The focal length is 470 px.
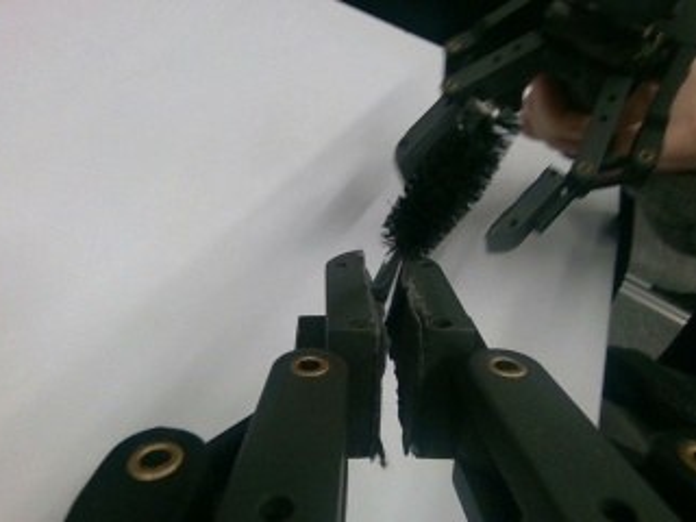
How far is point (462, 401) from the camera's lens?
7.3cm

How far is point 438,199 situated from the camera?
92 millimetres

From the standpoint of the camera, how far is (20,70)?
0.311 meters

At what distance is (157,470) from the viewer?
0.054 m

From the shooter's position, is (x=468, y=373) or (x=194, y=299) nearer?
(x=468, y=373)

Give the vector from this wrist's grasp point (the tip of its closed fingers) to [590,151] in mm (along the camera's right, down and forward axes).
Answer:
(94, -53, 84)

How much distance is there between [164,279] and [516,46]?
206 mm

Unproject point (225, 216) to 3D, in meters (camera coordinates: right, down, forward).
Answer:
(-0.071, -0.026, 0.272)

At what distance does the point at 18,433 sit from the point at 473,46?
260 millimetres

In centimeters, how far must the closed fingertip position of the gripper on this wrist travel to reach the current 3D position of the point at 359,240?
17.4

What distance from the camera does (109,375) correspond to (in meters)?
0.198

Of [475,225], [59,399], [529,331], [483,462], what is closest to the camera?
[483,462]

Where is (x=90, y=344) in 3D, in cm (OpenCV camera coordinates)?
(-11.3, 3.7, 20.4)

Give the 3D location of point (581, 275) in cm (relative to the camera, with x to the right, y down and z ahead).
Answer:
(15.6, 0.9, 31.9)

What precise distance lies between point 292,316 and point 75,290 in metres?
0.104

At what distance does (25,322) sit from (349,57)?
0.344m

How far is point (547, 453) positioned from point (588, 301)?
281 millimetres

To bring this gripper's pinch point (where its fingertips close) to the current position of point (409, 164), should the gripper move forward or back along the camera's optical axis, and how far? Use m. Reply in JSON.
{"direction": "forward", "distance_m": 0.115}

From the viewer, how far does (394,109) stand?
0.391m

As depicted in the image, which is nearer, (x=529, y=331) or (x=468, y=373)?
(x=468, y=373)

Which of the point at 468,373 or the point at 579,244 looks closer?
the point at 468,373

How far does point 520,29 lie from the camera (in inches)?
9.21

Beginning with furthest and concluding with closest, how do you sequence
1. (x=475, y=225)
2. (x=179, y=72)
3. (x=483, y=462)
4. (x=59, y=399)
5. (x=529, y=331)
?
1. (x=179, y=72)
2. (x=475, y=225)
3. (x=529, y=331)
4. (x=59, y=399)
5. (x=483, y=462)

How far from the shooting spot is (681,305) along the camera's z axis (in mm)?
1335

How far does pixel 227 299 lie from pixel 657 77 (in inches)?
8.60

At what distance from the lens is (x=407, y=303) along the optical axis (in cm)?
9.1

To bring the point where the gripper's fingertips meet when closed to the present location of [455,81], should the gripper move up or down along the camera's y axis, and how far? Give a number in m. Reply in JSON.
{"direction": "up", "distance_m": 0.094}
